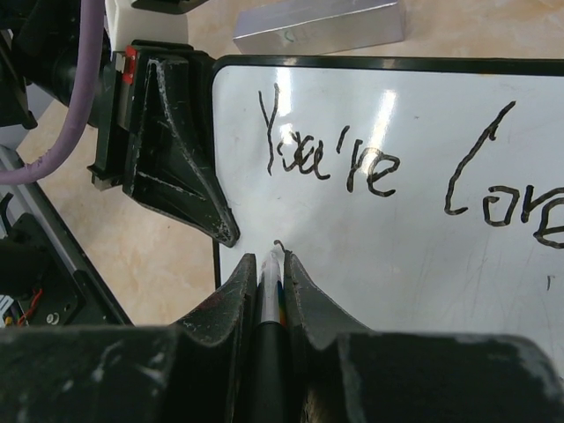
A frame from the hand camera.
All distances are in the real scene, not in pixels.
The distance from the spot at (50,277) to the spot at (291,46) is 386 mm.
Of the spot at (541,32) and the spot at (335,268), nearest the camera position is the spot at (335,268).
Seen from the camera, the spot at (308,289) lies at a depth of 104 mm.
